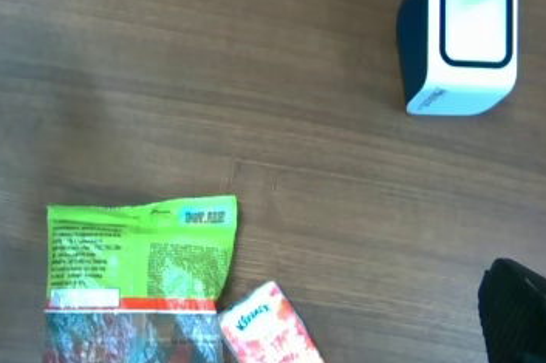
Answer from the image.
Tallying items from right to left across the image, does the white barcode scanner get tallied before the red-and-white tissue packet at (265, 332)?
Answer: yes
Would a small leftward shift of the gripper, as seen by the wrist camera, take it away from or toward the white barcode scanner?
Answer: away from
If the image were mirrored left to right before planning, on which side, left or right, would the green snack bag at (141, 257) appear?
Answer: right
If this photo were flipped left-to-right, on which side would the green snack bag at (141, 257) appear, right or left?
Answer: right
